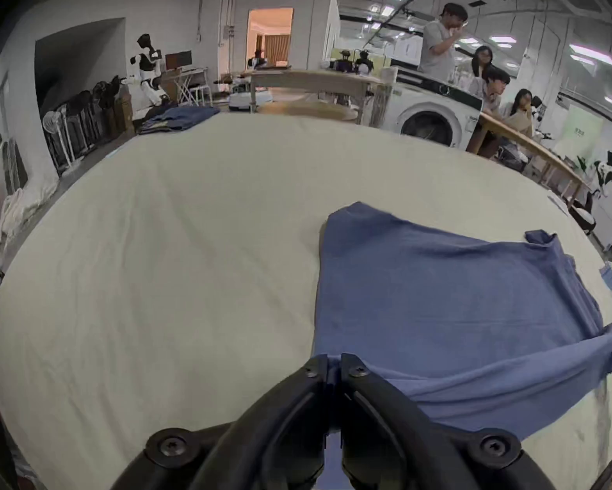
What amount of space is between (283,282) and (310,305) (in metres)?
0.040

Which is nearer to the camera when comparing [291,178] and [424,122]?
[291,178]

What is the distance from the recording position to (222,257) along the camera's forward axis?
0.838ft

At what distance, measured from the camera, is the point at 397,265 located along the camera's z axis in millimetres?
258

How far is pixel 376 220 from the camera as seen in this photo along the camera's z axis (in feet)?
0.949

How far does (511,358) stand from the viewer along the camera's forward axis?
0.162m

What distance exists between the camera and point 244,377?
0.541ft

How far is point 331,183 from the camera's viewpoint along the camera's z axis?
0.392 metres

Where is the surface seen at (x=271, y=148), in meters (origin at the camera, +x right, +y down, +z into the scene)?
(-0.085, -0.230, 0.498)

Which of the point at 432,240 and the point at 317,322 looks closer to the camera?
the point at 317,322

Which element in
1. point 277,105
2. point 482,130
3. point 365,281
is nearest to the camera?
point 365,281

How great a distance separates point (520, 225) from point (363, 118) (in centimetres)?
131.6

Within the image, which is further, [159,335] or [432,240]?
[432,240]

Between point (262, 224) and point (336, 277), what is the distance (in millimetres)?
126

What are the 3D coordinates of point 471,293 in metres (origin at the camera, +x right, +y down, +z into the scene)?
(0.214, 0.061, 0.230)

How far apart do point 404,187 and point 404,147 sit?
0.305 metres

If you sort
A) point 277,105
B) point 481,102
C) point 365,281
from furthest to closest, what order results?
point 277,105 > point 481,102 > point 365,281

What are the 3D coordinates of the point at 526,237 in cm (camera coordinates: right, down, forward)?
(49.7, -2.8, 33.6)

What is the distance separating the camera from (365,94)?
116.3 cm

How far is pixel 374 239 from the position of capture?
28.1 cm

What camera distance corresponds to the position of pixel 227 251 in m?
0.264

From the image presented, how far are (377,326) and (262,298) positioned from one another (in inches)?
4.72

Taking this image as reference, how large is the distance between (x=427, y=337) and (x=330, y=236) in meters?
0.163
